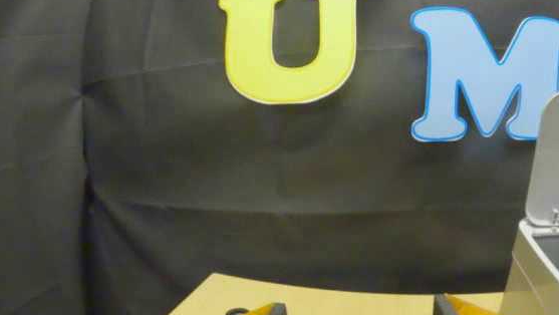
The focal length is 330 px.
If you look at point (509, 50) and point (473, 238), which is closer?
point (509, 50)

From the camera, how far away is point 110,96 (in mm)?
830

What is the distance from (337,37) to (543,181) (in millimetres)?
504

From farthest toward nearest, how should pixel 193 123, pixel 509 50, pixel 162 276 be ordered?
1. pixel 162 276
2. pixel 193 123
3. pixel 509 50

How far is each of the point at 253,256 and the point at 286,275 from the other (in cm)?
10.0

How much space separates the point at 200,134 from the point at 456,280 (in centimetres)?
73.8

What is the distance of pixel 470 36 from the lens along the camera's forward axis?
0.543 m

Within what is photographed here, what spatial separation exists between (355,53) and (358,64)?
0.029m

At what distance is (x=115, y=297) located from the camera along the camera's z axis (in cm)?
93.5

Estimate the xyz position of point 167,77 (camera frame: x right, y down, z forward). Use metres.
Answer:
(-0.294, -0.225, 0.765)

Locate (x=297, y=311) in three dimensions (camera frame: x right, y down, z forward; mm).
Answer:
(22, 363, 601)

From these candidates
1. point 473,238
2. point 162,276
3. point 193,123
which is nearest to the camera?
point 473,238

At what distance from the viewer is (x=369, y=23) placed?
612 mm

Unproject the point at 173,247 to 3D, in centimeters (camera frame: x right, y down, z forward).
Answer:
(-31.5, 28.3, 85.6)

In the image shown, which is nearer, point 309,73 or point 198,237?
point 309,73

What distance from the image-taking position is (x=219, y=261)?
0.819 meters

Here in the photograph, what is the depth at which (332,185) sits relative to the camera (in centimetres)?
68.9

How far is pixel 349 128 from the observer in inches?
25.88

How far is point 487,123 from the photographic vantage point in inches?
22.18

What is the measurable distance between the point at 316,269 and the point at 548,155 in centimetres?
59.7

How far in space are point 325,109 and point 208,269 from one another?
22.80 inches

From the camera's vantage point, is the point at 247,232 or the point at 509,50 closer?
the point at 509,50

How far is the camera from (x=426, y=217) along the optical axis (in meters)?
0.636
